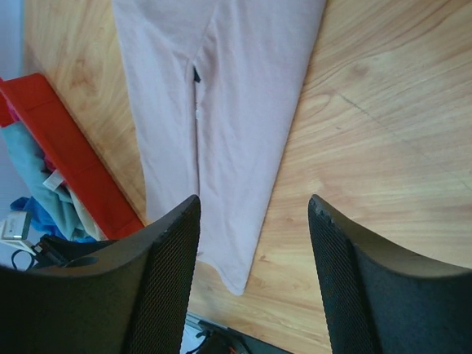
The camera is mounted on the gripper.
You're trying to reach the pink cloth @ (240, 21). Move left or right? left
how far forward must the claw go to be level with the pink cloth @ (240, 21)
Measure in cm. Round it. 15
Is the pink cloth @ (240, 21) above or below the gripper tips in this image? above
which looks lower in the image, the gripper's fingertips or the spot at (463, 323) the spot at (463, 323)
